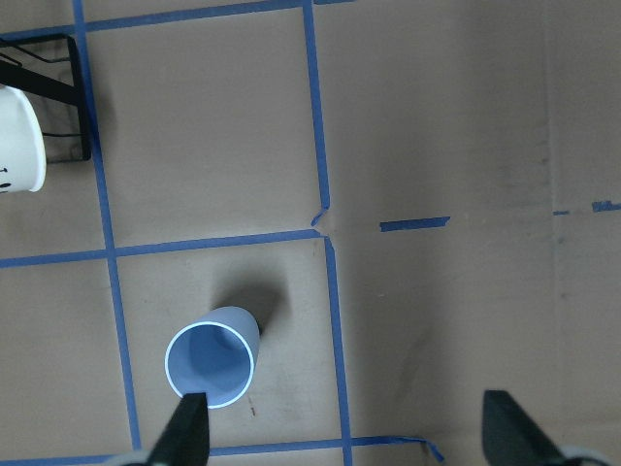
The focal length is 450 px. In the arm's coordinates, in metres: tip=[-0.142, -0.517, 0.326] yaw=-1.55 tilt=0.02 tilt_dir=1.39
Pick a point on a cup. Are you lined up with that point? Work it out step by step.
Cup: at (22, 149)
Going straight down, the gripper lands at: (331, 257)
Error right in the picture ≈ -0.259 m
Error up in the picture ≈ 0.110 m
Picture right, in the arm's axes = (cos(yaw), sin(yaw)) = (cos(-1.55), sin(-1.55)) = (0.021, -1.000)
Picture up, in the arm's axes = (-sin(yaw), cos(yaw)) = (1.000, 0.021)
Move = error right × picture right + error up × picture up = -0.259 × (0.021, -1.000) + 0.110 × (1.000, 0.021) = (0.105, 0.261) m
Goal = tip + move = (-0.142, -0.517) + (0.105, 0.261) = (-0.037, -0.256) m
Distance to move = √(0.105² + 0.261²) = 0.281 m
Lined up (within 0.02 m)? 0.281 ≥ 0.02, so no
